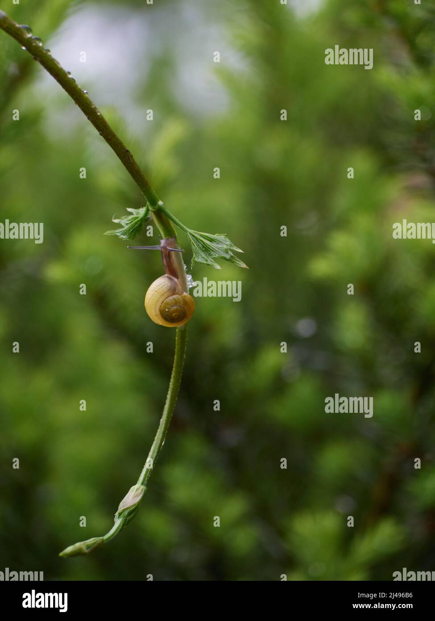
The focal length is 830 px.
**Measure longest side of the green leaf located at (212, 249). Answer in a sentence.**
Measured end to end, the green leaf located at (212, 249) is approximately 2.1 centimeters.

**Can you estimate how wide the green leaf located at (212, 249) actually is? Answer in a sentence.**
In reality, the green leaf located at (212, 249) is 1.0 centimeters wide.

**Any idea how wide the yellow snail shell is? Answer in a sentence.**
For the yellow snail shell, the width is 1.5 centimeters.

